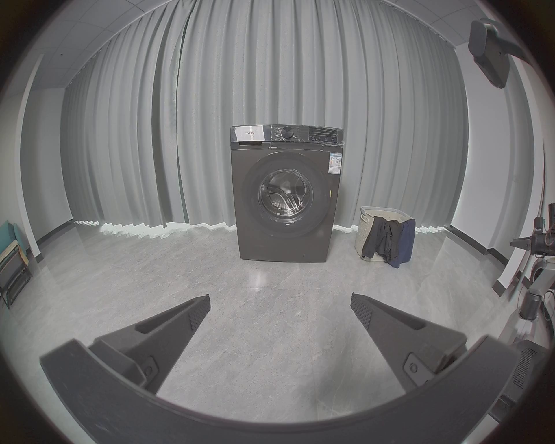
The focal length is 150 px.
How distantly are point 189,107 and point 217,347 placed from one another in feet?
5.601

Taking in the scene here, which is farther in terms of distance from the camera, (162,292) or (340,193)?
(340,193)

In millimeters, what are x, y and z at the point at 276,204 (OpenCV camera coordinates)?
(-2, -98, 837)

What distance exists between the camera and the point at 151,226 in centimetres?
133.0

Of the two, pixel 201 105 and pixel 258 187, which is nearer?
pixel 258 187

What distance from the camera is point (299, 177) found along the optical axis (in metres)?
0.772

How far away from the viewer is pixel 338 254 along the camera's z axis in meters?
1.092

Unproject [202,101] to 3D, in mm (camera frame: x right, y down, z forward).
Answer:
(-640, -1026, 987)

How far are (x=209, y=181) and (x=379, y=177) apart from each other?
5.383ft

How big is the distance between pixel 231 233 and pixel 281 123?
3.476 ft

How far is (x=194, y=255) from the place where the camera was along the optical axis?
1046 mm

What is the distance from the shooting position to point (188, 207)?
4.483ft

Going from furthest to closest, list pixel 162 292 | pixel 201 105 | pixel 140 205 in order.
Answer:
pixel 140 205 > pixel 201 105 > pixel 162 292

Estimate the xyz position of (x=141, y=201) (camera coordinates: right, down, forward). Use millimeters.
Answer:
(-1409, -207, 1226)

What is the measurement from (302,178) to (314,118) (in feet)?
2.261

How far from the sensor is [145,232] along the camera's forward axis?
4.350 ft

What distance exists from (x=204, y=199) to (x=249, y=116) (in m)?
0.842

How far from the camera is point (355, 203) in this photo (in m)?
1.333

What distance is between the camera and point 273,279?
0.867 metres

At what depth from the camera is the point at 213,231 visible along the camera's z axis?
55.61 inches

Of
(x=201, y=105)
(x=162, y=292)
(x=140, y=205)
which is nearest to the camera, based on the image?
(x=162, y=292)

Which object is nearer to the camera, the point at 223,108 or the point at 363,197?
the point at 223,108

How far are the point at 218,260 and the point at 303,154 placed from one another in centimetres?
87.3
